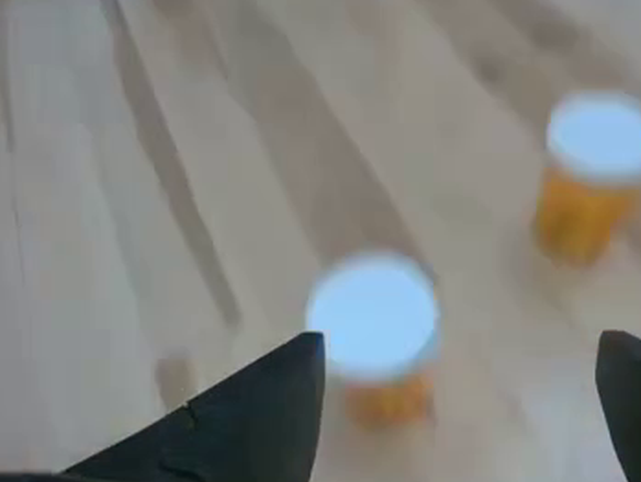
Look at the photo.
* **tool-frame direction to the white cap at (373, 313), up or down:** down
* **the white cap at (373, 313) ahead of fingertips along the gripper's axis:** 85 millimetres
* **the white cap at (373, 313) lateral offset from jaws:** left by 22 millimetres
